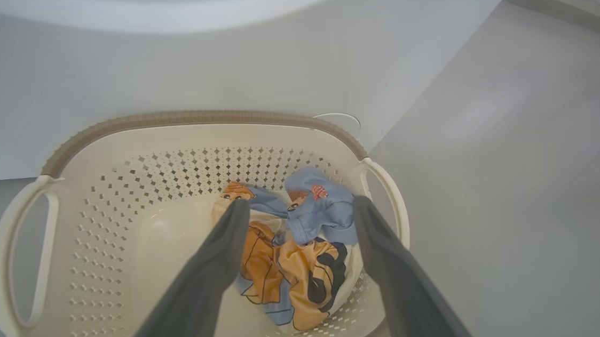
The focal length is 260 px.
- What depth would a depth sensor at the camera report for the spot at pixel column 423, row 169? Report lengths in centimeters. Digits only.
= 49.6
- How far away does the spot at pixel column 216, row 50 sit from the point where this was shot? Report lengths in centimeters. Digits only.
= 21.4
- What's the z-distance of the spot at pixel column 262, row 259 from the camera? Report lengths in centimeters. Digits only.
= 30.9
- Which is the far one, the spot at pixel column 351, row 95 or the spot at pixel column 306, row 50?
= spot at pixel column 351, row 95
